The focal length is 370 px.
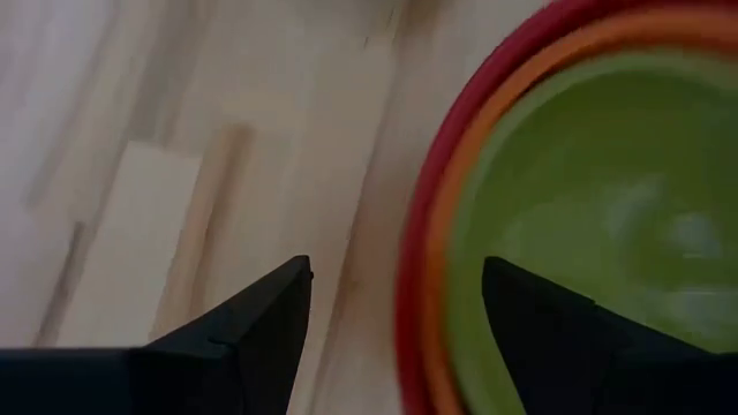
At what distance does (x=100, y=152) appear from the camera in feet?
0.682

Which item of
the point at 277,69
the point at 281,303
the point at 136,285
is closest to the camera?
the point at 281,303

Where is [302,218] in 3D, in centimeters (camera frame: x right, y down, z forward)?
(-4.1, 0.4, 22.1)

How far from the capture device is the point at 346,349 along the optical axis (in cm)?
21.8

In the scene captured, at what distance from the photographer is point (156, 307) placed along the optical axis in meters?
0.205

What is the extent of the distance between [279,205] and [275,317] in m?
0.153

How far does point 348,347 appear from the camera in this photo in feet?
0.716

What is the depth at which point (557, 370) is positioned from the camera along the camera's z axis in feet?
0.240

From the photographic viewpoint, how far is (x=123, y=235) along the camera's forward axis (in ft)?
0.676

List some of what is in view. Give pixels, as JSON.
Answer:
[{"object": "green bowl", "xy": [600, 219]}]

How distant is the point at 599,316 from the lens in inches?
2.75

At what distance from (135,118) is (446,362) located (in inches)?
8.28

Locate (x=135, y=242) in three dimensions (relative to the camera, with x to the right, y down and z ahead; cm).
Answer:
(-13.2, 1.8, 20.7)

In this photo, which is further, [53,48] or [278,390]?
[53,48]

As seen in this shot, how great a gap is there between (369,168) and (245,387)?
17.9cm

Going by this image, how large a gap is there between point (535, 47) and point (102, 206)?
23.0 centimetres

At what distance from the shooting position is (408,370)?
0.124 meters

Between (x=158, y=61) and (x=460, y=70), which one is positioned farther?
(x=460, y=70)
